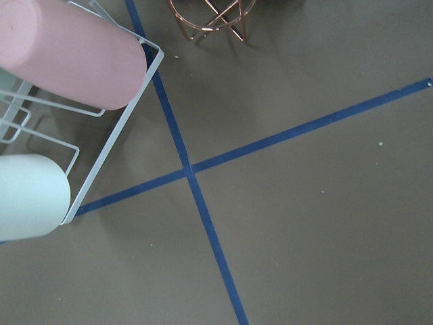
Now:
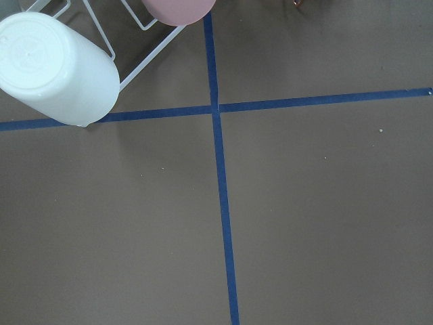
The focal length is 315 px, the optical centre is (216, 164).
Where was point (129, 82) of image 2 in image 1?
[100, 168]
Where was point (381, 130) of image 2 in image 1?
[380, 143]
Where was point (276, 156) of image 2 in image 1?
[266, 204]
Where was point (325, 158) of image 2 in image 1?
[322, 192]
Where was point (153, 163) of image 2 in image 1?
[141, 242]
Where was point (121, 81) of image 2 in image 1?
[93, 169]
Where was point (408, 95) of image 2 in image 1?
[401, 95]
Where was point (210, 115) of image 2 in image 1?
[185, 178]
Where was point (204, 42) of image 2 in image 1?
[161, 107]
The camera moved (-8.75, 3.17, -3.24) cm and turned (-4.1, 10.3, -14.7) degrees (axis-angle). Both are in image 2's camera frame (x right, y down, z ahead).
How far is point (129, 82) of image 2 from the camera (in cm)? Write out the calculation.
Same point in image 1: (100, 168)
Lens distortion: small
Without the rotation = (100, 168) rotated by (4.1, -10.3, 14.7) degrees = (36, 105)
Shift in x = 36 − 129 = -93 px
Pixels from centre = 36 − 216 = -180 px
Depth = (focal length × move right − pixels from centre × move ahead) ÷ shift = (315 × (-8.75) − (-180) × (-3.24)) ÷ (-93) = (-2756.25 − 583.2) ÷ (-93) = -3339.45 ÷ (-93) = 35.9 cm
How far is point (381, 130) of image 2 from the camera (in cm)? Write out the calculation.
Same point in image 1: (380, 143)
Lens distortion: small
Without the rotation = (380, 143) rotated by (4.1, -10.3, 14.7) degrees = (317, 155)
Shift in x = 317 − 381 = -64 px
Pixels from centre = 317 − 216 = 101 px
Depth = (focal length × move right − pixels from centre × move ahead) ÷ shift = (315 × (-8.75) − 101 × (-3.24)) ÷ (-64) = (-2756.25 − (-327.24)) ÷ (-64) = -2429.01 ÷ (-64) = 38.0 cm
